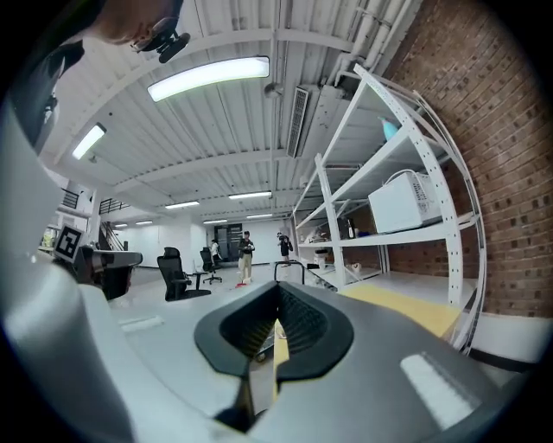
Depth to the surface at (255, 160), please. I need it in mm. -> Around 2306 mm.
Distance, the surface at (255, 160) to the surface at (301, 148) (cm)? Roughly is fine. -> Best guess: 87 cm.
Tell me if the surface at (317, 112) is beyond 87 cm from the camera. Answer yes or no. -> Yes
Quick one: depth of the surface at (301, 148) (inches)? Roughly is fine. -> Maybe 80 in.
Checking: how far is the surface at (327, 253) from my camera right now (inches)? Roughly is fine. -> The surface at (327, 253) sits about 100 in away.
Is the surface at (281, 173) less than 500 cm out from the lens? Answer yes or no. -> Yes
